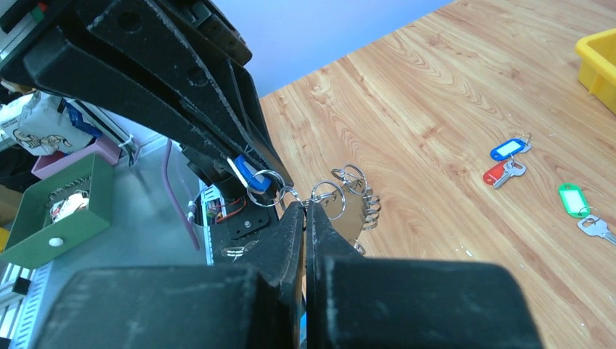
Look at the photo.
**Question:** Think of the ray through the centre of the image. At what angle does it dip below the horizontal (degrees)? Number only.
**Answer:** 48

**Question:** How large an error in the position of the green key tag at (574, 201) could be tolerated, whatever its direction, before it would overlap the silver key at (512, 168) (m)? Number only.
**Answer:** 0.042

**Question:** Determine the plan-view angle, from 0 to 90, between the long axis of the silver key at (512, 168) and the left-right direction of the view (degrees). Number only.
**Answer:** 38

